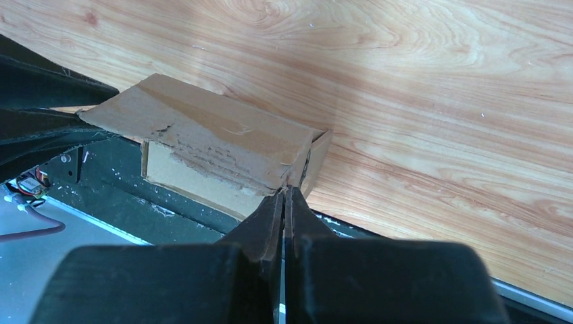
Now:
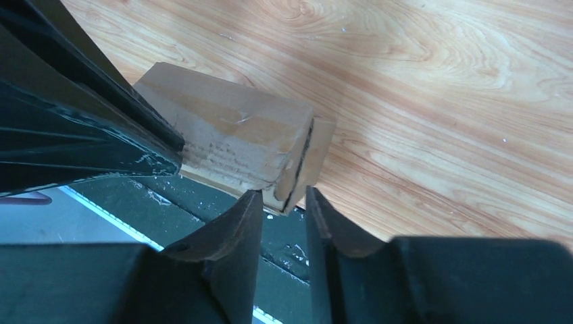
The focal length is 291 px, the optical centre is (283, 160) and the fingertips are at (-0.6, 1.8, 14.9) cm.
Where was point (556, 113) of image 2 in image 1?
[530, 82]
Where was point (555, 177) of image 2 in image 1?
[535, 145]
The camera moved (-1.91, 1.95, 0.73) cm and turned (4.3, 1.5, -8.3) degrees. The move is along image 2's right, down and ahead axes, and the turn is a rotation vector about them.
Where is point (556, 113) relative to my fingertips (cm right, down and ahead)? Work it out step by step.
In image 1: (530, 82)
Lens distortion: small
With the camera's turn undone = (530, 82) rotated by (-4.3, -1.5, 8.3) degrees = (521, 141)
Disparity in x = 521 - 556 = -35 px
Pixels from centre = 521 - 283 = 238 px
Depth = (focal length * move right - pixels from centre * move ahead) / disparity = (291 * (-1.91) - 238 * 0.73) / (-35) = (-555.81 - 173.74) / (-35) = -729.55 / (-35) = 20.8 cm
Right of the camera ~ 19.8 cm
Down from the camera ~ -3.4 cm
From the fingertips = (right, down, depth) - fingertips = (19.8, -3.4, 20.8) - (-0.6, 1.8, 14.9) = (20.4, -5.2, 5.9) cm
If I closed now, would that point be between the fingertips? no
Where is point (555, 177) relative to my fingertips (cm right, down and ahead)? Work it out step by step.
In image 1: (535, 145)
Lens distortion: small
With the camera's turn undone = (535, 145) rotated by (-4.3, -1.5, 8.3) degrees = (521, 202)
Disparity in x = 521 - 555 = -34 px
Pixels from centre = 521 - 283 = 238 px
Depth = (focal length * move right - pixels from centre * move ahead) / disparity = (291 * (-1.91) - 238 * 0.73) / (-34) = (-555.81 - 173.74) / (-34) = -729.55 / (-34) = 21.5 cm
Right of the camera ~ 20.3 cm
Down from the camera ~ 1.3 cm
From the fingertips = (right, down, depth) - fingertips = (20.3, 1.3, 21.5) - (-0.6, 1.8, 14.9) = (20.9, -0.5, 6.6) cm
If I closed now, would that point be between the fingertips? no
